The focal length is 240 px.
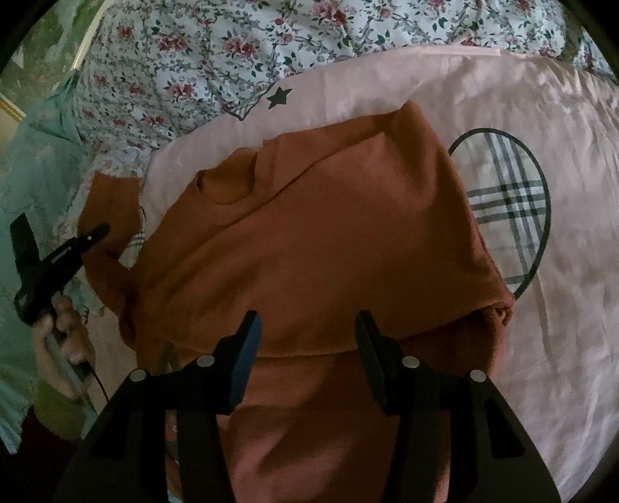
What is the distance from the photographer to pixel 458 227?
152mm

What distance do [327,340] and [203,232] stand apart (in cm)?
18.5

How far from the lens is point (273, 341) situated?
18.3 cm

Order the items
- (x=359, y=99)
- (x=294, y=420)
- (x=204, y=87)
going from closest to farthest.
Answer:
(x=294, y=420) < (x=359, y=99) < (x=204, y=87)

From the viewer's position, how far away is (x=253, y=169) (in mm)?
247

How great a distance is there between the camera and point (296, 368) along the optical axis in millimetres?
180

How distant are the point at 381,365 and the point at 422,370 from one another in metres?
0.015

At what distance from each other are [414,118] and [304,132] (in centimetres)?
11.5

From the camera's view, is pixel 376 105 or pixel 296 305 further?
pixel 376 105

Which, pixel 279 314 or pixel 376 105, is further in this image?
pixel 376 105

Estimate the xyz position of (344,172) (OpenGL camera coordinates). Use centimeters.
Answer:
(3.4, 7.5, -20.6)

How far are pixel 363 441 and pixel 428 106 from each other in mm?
315

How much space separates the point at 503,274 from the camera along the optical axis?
13.2 cm

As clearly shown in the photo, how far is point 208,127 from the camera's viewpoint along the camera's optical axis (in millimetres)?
364

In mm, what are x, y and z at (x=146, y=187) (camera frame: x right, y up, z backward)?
(-355, 149, -422)

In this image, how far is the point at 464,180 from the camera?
166 mm

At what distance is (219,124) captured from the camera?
1.134ft

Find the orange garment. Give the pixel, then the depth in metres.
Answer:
(310, 240), 0.203 metres
